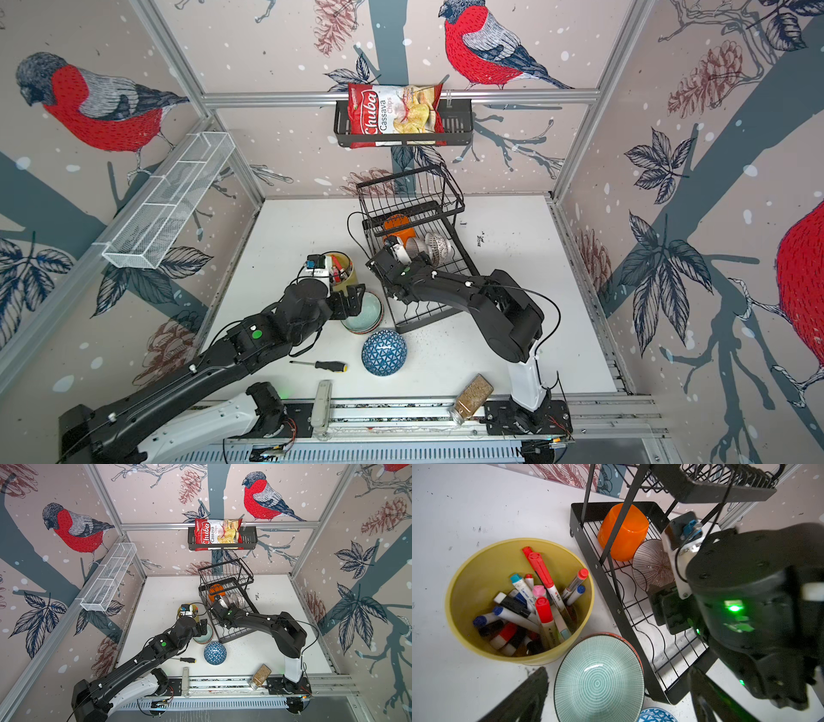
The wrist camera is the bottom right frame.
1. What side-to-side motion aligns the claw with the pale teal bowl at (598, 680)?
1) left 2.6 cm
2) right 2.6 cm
1) left 2.6 cm
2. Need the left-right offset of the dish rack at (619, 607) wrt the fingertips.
right 0.7 cm
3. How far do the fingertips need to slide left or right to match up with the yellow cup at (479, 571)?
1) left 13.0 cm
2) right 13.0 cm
1) left 13.0 cm
